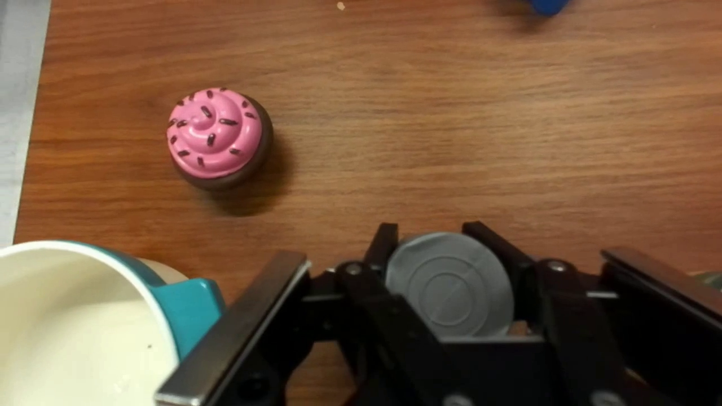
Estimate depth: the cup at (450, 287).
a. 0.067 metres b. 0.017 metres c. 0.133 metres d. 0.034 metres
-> c
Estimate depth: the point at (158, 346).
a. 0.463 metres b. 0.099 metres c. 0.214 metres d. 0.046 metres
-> c
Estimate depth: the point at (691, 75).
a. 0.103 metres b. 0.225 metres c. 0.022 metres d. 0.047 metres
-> b
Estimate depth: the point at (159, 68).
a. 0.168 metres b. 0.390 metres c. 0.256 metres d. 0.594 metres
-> c
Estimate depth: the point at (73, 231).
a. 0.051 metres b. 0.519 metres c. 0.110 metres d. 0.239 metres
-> d
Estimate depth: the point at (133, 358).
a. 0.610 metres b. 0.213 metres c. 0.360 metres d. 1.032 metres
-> b
